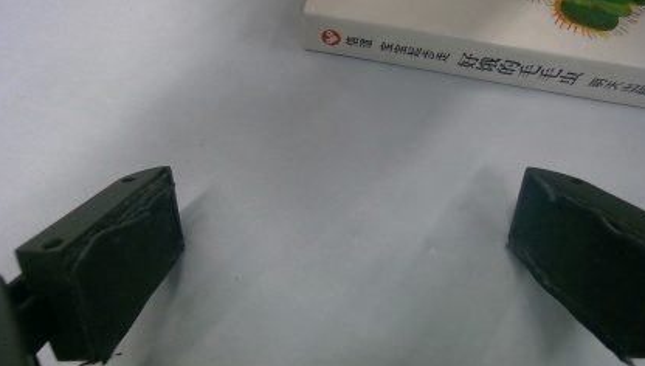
Need the camera-distance difference: the point at [234, 90] minus the point at [296, 295]. I need it in inches. Round it. Reply in plain English. Answer: Close to 1 inch.
Q: distance between the point at [304, 298] and the point at [234, 90]? I need it in inches. Round it. Reply in plain English. Answer: I get 3 inches.
What's the depth to the point at [22, 17]? I need it in inches. Round it. Reply in plain English. Answer: Its depth is about 5 inches.
From the camera, how far is the point at [411, 334]? I need it in inches. Round it. Reply in plain English. Answer: 3 inches from the camera.
So how far away from us is the point at [304, 298] in this picture? I need it in inches. Round it. Reply in plain English. Answer: Looks like 4 inches.
How far does the point at [115, 123] sit from the point at [296, 295]? I need it in inches. Round it. Reply in plain English. Answer: Just about 3 inches.
Tell me how far into the scene the point at [115, 123] sits, measured from the camera. I need it in inches. Round it. Reply in plain English. Answer: About 4 inches.
Estimate how far from the lens the point at [250, 205] is. I need it in inches. Round it. Reply in plain English. Answer: The camera is 4 inches from the point at [250, 205].
